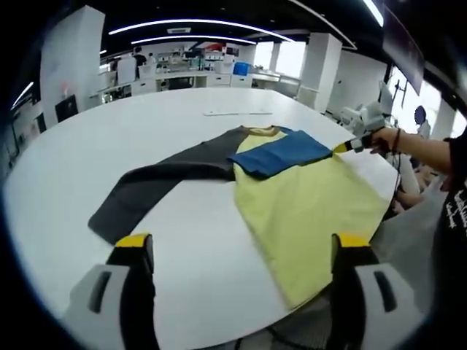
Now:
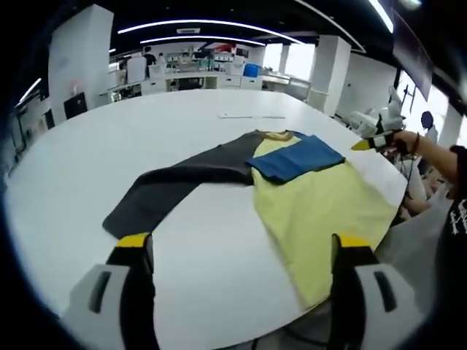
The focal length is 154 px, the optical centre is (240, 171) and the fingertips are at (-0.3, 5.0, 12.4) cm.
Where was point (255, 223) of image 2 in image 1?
[236, 219]
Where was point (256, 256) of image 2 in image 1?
[238, 253]
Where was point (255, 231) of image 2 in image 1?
[236, 227]
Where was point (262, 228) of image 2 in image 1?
[242, 224]
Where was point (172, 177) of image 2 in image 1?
[155, 175]
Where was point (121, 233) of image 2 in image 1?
[105, 232]
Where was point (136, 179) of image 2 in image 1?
[121, 177]
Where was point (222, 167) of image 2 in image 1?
[203, 163]
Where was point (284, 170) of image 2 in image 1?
[267, 165]
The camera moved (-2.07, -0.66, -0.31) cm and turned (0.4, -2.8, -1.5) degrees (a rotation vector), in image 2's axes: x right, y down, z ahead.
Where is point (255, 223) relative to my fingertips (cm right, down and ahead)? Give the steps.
Same point in image 1: (236, 219)
Lens distortion: too large to triangulate
Depth ≈ 22.2 cm
Right of the camera ≈ 2.3 cm
Down from the camera ≈ 7.9 cm
From the fingertips = (right, down, depth) - fingertips = (2.3, 7.9, 22.2) - (-0.3, 5.0, 12.4) = (2.6, 2.9, 9.8) cm
If I closed now, would that point be between the fingertips? no
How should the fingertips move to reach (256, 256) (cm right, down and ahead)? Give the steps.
Same point in image 1: (238, 253)
Lens distortion: too large to triangulate
Depth ≈ 18.1 cm
Right of the camera ≈ 2.1 cm
Down from the camera ≈ 11.3 cm
From the fingertips = (right, down, depth) - fingertips = (2.1, 11.3, 18.1) - (-0.3, 5.0, 12.4) = (2.4, 6.3, 5.7) cm
If I closed now, would that point be between the fingertips? no
